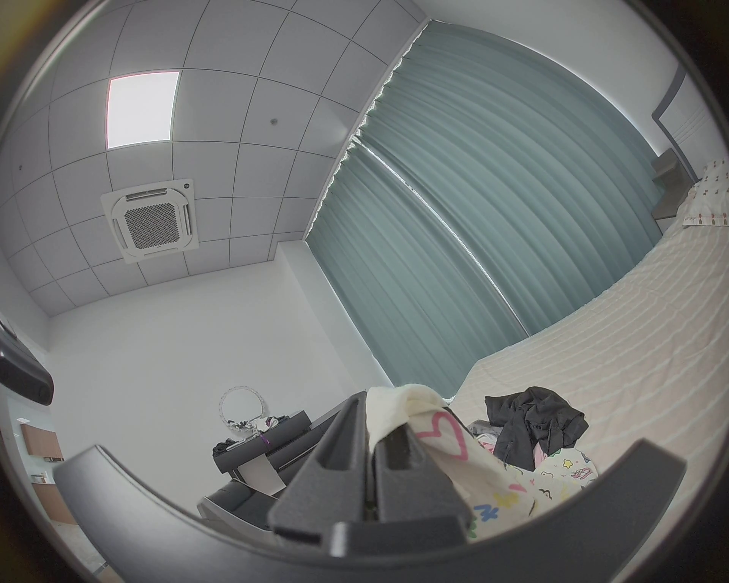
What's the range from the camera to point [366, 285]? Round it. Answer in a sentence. I'd say 8 feet.
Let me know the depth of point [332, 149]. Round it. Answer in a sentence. The depth is 6 feet.
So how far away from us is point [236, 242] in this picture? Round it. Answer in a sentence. It's 7 feet away.
